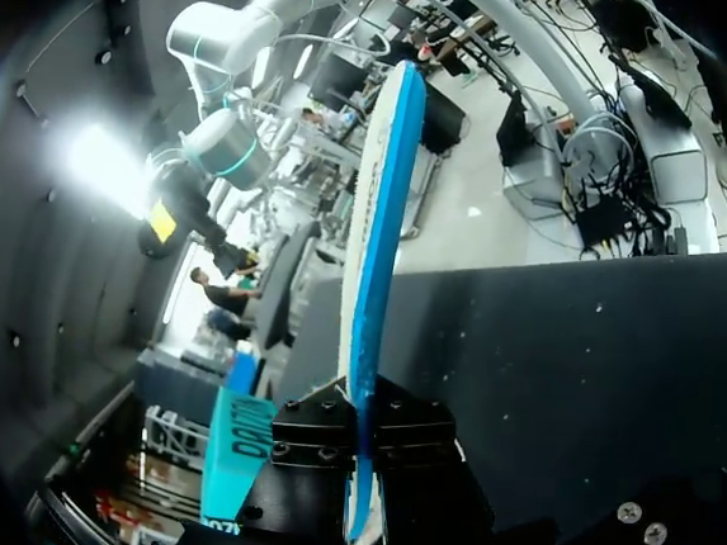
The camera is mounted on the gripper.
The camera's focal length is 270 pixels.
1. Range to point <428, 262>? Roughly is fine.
around 64 in
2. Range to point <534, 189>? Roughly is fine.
around 29 in
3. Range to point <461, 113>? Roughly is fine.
around 72 in
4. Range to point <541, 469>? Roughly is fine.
around 4 in
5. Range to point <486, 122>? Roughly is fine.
around 62 in
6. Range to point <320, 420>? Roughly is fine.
around 3 in
